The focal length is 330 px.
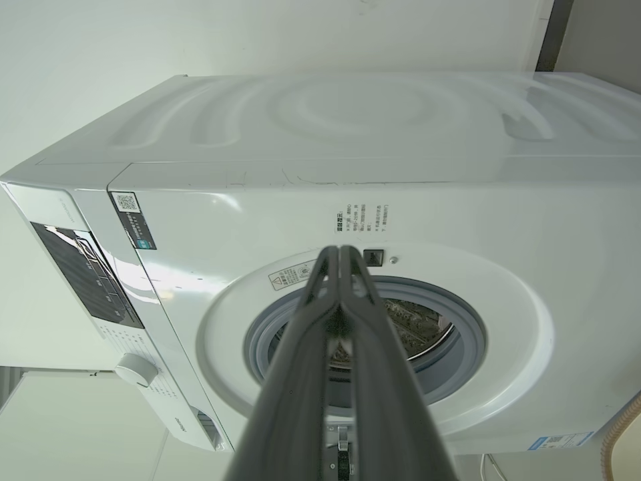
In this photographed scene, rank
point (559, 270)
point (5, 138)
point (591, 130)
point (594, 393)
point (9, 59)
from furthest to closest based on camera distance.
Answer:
point (5, 138), point (9, 59), point (594, 393), point (591, 130), point (559, 270)

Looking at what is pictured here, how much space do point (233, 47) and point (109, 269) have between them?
0.645 metres

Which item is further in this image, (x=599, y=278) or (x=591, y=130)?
(x=591, y=130)

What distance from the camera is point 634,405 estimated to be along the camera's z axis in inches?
14.91

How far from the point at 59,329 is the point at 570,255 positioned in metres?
1.701

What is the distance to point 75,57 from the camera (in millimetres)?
797

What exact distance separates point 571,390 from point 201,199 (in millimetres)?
608

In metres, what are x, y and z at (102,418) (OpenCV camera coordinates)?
(-0.830, 0.679, 1.263)

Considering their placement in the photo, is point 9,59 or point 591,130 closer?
point 591,130

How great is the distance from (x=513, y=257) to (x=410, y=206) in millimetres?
131

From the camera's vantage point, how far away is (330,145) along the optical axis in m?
0.365

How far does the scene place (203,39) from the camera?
0.775 meters

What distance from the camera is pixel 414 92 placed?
1.878 ft

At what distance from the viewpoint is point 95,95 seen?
84.7 centimetres

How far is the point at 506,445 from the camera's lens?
0.611 m

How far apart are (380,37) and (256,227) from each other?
66.6 cm

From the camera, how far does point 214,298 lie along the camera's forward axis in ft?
1.253

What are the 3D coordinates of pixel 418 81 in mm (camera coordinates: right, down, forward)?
(200, -324, 656)

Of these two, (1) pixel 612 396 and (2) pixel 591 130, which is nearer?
(2) pixel 591 130

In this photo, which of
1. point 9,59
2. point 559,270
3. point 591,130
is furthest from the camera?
point 9,59

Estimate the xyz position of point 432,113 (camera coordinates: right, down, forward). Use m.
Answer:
(0.161, -0.183, 0.463)

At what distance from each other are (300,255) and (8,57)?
3.215ft

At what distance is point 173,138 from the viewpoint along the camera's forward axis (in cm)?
39.0
